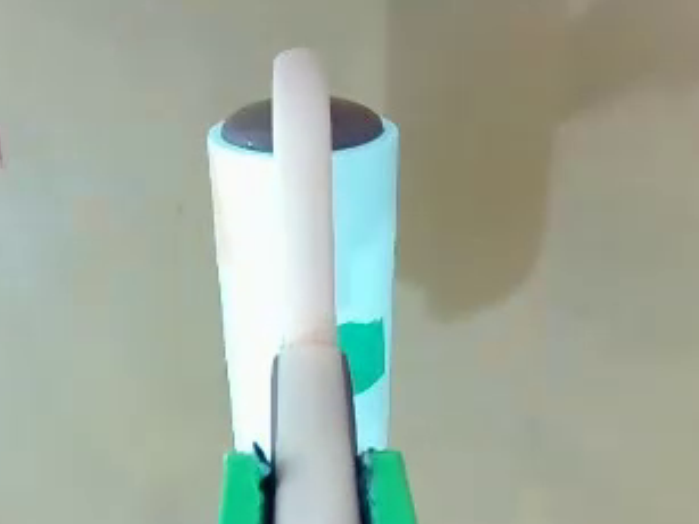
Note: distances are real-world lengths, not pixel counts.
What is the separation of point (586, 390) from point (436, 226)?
3.01 inches

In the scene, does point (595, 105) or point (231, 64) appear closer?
point (595, 105)

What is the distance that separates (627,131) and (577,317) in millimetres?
65

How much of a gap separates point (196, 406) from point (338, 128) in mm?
211

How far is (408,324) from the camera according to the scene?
0.967ft

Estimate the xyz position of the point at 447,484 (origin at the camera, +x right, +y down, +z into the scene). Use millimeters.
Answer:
(39, 87, 313)

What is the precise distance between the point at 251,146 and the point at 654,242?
13.5 centimetres

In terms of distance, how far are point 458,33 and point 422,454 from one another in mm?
160

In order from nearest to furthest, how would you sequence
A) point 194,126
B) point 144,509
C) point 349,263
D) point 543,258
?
point 349,263 → point 543,258 → point 194,126 → point 144,509

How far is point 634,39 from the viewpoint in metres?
0.226

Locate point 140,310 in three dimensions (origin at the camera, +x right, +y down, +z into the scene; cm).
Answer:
(-9.2, 2.1, 35.4)

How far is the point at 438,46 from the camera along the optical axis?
0.253 m

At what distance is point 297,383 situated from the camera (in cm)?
15.3

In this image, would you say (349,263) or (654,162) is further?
(654,162)

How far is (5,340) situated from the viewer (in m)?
0.409

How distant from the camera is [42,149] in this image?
1.135 feet

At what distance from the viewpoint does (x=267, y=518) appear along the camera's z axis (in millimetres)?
126

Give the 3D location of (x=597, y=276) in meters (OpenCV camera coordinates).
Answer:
(0.080, 0.004, 0.256)

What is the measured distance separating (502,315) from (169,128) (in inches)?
5.68

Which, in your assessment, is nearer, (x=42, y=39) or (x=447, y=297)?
(x=447, y=297)

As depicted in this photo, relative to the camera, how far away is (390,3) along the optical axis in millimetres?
255

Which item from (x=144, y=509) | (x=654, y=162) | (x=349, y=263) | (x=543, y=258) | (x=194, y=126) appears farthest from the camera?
(x=144, y=509)

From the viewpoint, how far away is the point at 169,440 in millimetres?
377
